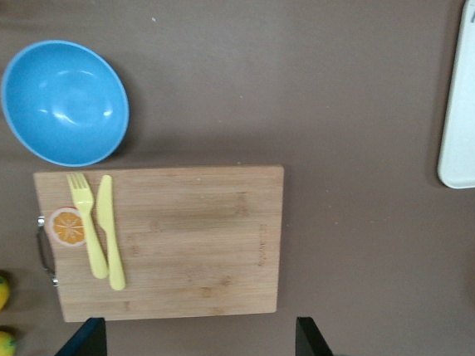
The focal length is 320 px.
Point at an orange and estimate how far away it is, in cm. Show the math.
Position in the image: (66, 231)
Edges: (66, 207), (66, 245)
Span in the image = 245 - 207 = 38 px
Real span ~ 5.4 cm
Distance from the camera = focal length * real span / span in the image = 320 * 5.4 / 38 = 45.5 cm
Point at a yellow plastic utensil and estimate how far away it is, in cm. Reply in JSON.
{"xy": [80, 188], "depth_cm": 42.1}
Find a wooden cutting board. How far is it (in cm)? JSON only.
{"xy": [198, 228], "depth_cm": 45.5}
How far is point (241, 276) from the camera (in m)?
0.48
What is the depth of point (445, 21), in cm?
40.1
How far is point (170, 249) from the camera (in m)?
0.46
